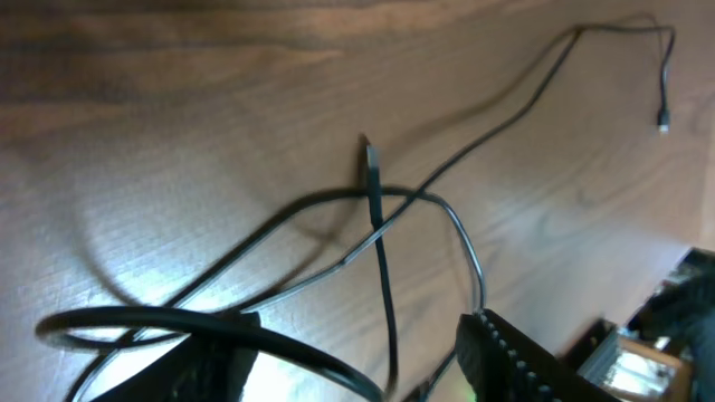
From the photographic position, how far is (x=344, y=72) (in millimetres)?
201

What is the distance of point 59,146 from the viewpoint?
139 mm

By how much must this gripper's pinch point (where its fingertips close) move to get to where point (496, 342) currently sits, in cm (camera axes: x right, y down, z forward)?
(3.2, -0.2, -1.4)

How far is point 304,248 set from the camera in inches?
8.18

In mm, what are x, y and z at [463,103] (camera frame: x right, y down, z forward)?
(73, -69, 256)

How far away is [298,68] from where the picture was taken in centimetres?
18.6

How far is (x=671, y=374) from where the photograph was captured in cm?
146.6

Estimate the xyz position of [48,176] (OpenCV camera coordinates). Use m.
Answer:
(-0.120, -0.009, 0.139)

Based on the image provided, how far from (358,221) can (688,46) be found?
52.9 centimetres

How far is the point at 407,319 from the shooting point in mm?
267

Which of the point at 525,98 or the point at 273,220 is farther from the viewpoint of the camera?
the point at 525,98

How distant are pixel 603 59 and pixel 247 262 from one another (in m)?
0.382

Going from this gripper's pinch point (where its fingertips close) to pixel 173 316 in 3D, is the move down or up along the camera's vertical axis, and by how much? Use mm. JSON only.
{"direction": "down", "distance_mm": 21}

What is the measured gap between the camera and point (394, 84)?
221mm

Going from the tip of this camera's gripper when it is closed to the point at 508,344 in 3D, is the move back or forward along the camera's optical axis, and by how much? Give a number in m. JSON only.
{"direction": "back", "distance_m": 0.019}

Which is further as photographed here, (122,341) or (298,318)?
(298,318)

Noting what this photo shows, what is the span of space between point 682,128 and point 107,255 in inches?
26.60

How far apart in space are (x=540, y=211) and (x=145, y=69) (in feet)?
1.073

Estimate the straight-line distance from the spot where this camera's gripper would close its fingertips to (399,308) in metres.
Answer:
0.173

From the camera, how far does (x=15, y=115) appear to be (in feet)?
0.429

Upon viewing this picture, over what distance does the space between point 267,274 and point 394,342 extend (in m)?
0.118

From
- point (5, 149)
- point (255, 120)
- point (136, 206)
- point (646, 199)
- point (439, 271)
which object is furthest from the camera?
point (646, 199)

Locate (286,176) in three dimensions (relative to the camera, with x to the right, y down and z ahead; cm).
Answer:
(-3.9, -1.3, 19.3)

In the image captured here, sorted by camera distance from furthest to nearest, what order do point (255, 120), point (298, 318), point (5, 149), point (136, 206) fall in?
point (298, 318), point (255, 120), point (136, 206), point (5, 149)

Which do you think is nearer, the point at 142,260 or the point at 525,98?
the point at 142,260

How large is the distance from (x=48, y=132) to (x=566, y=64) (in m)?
0.366

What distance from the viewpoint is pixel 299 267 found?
208 millimetres
